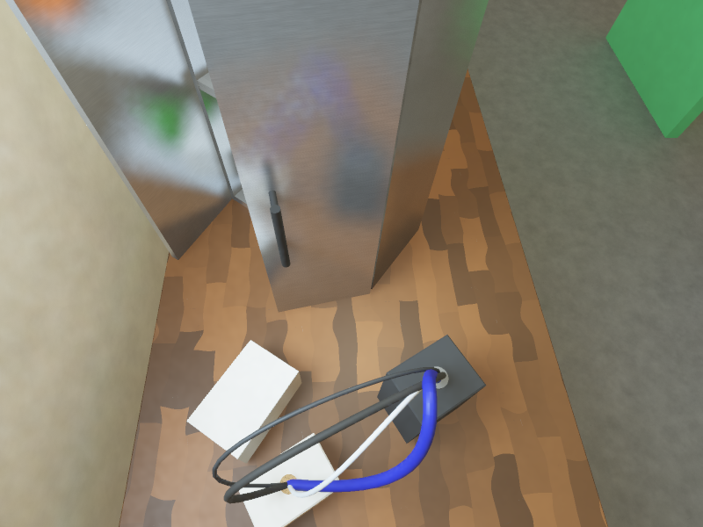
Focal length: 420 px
Is the camera more than 28 cm away from the point at (248,353)? Write 1 for yes and 0 for no.

1

Need to know how much deeper the box seen at (246,400) is than the point at (111,54). Answer in centimetres. Tell me briefly.

11 cm.

Of the two, the point at (214,162) and the point at (597,98), which one is farther back? Tell me briefly.

The more distant is the point at (597,98).

Can you tell how far the point at (177,234) is from the camera, in centimetres? Tell me briefly.

72 cm, roughly.

Estimate the true distance between the point at (248,353) and the box seen at (246,400). Answer in centimetres. Tell me briefly.

Just about 7 cm.

